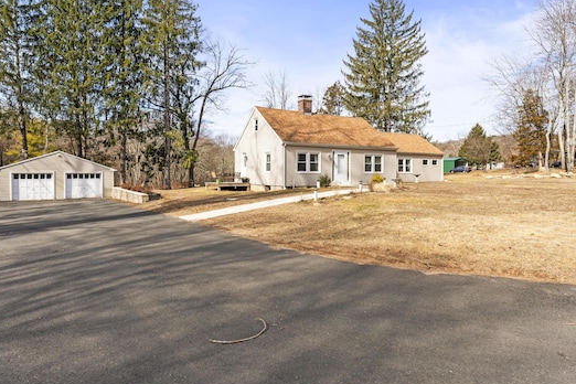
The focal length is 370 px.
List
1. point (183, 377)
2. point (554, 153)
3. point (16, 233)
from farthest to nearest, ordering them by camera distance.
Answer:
1. point (554, 153)
2. point (16, 233)
3. point (183, 377)

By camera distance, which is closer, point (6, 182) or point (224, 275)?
point (224, 275)

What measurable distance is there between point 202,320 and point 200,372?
1.12 m

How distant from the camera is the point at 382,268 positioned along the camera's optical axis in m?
6.18

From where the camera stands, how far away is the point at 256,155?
24731 millimetres

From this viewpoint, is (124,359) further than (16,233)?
No

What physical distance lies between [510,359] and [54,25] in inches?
1458

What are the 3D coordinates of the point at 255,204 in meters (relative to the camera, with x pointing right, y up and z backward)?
(-1.29, -0.49, -14.95)

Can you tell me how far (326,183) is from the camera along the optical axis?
21.9m

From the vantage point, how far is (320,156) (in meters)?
23.0

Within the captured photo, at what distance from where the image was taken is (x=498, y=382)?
2.79 meters

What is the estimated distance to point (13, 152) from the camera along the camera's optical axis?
32.7 m

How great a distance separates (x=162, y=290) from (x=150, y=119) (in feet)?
98.8

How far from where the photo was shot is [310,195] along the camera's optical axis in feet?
54.0

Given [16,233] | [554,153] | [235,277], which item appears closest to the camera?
[235,277]

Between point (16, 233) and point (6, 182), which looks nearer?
point (16, 233)

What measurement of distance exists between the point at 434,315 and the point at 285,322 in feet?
5.38

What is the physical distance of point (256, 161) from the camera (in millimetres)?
24688

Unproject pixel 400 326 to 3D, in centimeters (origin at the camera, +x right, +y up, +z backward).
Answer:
(115, -136, -385)

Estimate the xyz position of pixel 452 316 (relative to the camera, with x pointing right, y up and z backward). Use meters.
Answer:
(1.80, -1.35, -4.09)

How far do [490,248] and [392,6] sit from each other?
42287 mm

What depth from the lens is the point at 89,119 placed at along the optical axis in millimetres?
31161

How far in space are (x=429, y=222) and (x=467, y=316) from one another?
5961 mm
